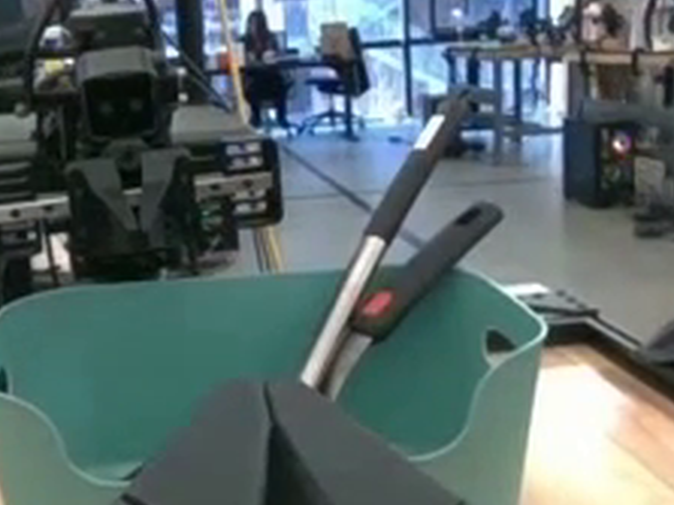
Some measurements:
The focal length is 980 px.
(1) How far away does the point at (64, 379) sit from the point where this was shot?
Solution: 22.2 in
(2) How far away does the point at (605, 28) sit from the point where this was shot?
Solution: 198.2 in
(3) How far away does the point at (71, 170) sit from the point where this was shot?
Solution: 21.3 in
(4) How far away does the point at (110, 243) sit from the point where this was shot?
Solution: 21.2 in
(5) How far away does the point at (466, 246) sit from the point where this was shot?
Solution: 23.4 in
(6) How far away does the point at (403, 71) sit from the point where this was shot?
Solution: 220.9 in
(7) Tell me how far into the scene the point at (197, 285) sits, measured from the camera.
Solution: 22.8 in
